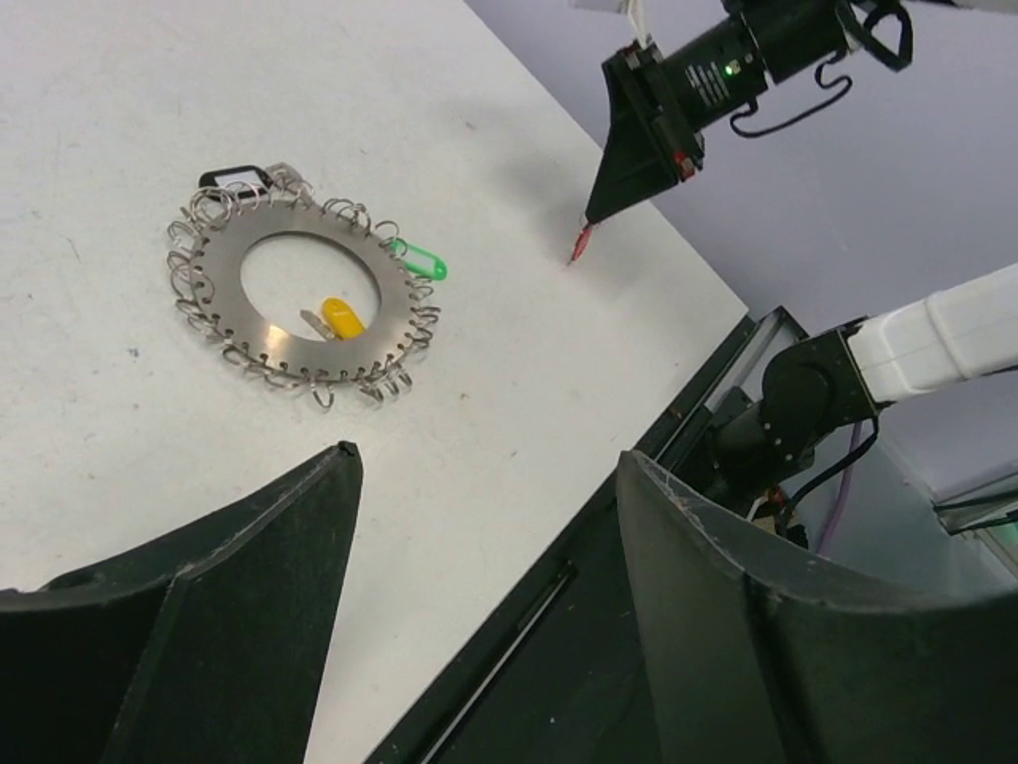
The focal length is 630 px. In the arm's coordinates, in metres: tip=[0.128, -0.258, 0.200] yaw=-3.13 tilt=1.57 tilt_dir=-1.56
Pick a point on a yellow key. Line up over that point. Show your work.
Yellow key: at (338, 314)
Where the gripper would land: (271, 651)
Gap right in the picture ≈ -0.011 m (as if seen from straight overhead; perspective puts the point's pixel right of the landing spot)
Gap up in the picture ≈ 0.196 m
Picture right, in the arm's axes = (cos(yaw), sin(yaw)) = (cos(-3.13), sin(-3.13)) = (-1.000, -0.012)
Picture up, in the arm's axes = (-sin(yaw), cos(yaw)) = (0.012, -1.000)
Move = gap right · picture right + gap up · picture up = -0.011 · (-1.000, -0.012) + 0.196 · (0.012, -1.000) = (0.013, -0.196) m
Goal = tip + move = (0.128, -0.258) + (0.013, -0.196) = (0.141, -0.454) m
Distance to move = √(0.013² + (-0.196)²) = 0.196 m
Lined up before the move (within 0.02 m)? 0.196 ≥ 0.02, so no
